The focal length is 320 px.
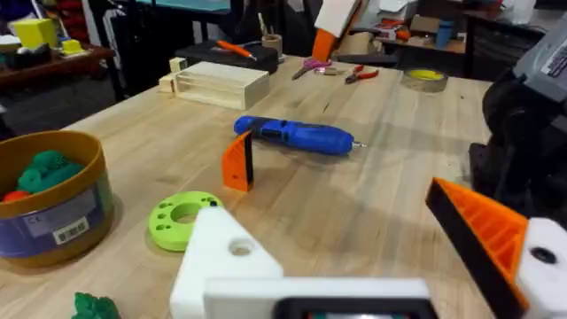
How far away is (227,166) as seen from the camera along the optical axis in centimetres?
44.1

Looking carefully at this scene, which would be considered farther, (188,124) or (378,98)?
(378,98)

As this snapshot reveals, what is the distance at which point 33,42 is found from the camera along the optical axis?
1334 millimetres

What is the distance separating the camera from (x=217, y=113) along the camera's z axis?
0.66 metres

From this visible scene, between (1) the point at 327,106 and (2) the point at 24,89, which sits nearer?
(1) the point at 327,106

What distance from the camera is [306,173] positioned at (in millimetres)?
490

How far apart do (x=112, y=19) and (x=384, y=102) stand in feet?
6.50

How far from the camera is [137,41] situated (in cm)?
204.4

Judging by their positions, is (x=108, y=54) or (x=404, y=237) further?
(x=108, y=54)

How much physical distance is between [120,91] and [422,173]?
83.18 inches

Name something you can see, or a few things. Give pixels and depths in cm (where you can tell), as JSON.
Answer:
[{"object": "bucket", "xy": [53, 221], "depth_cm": 31.0}, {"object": "wooden box", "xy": [217, 84], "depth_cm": 68.8}, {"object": "bare white holder", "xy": [225, 252]}]

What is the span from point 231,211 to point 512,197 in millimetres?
346

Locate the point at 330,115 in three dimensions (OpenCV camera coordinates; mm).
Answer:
(102, -97, 662)

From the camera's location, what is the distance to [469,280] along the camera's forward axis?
33.4 cm

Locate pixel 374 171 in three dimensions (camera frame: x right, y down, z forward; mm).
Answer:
(144, 13, 496)

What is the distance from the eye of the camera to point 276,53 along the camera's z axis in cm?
85.5

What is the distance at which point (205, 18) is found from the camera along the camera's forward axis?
1.81m

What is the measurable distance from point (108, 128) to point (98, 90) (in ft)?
9.13
